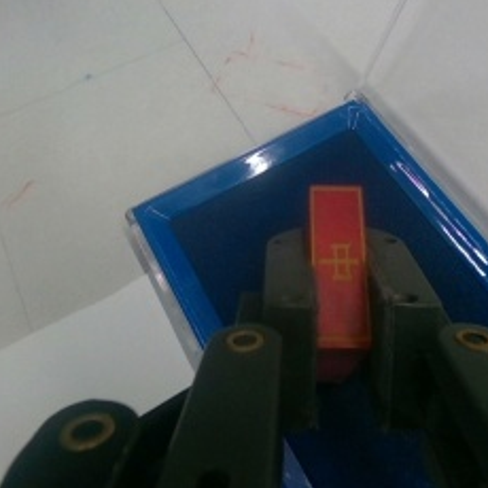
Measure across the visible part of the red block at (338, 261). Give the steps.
True span ~ 4.0 cm
Opposite edges: (334, 188), (345, 379)
Apparent span = sqrt((345 - 334)**2 + (379 - 188)**2) = 191 px
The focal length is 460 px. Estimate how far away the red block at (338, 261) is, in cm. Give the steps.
Distance = focal length * true span / apparent span = 460 * 4.0 / 191 = 9.6 cm
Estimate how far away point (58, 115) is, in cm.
17.7
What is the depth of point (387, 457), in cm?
10.7
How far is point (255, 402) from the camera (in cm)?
5.8
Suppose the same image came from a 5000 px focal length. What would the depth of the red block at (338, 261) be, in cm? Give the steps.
Distance = focal length * true span / apparent span = 5000 * 4.0 / 191 = 104.7 cm
